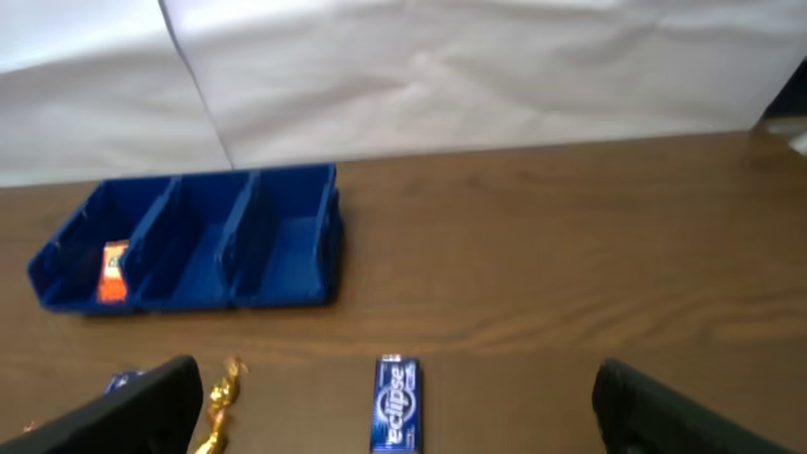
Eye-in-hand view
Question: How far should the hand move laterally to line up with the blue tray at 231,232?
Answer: Left 17.8cm

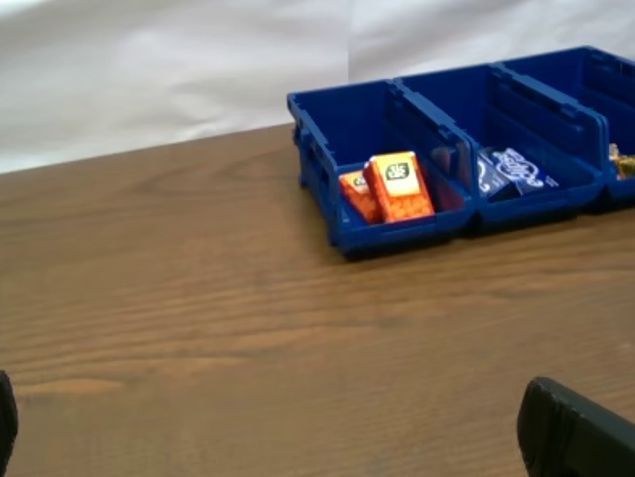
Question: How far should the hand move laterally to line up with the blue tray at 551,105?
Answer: Right 21.0cm

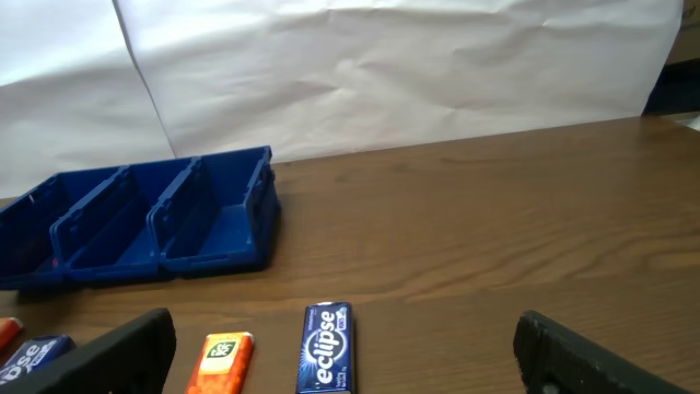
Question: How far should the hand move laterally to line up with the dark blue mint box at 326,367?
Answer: Left 1.7cm

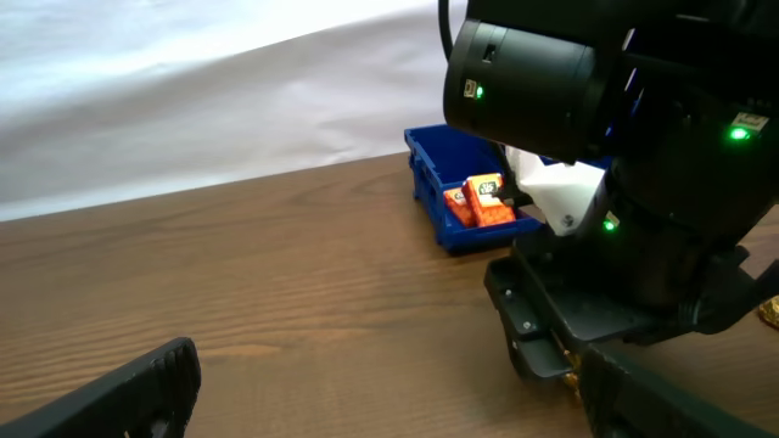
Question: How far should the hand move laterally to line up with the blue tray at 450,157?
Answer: Right 6.1cm

